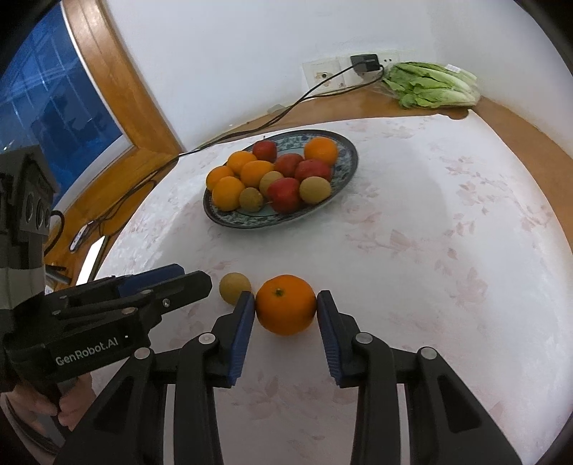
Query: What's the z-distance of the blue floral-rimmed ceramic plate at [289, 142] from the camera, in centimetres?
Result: Roughly 27.6 cm.
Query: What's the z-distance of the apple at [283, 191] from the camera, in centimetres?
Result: Roughly 17.4 cm.
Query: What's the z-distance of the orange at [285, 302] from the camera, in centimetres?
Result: Roughly 11.0 cm.
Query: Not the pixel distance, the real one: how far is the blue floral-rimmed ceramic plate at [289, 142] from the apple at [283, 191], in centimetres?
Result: It's about 13.8 cm.
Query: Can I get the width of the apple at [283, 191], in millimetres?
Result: 26 mm or so.
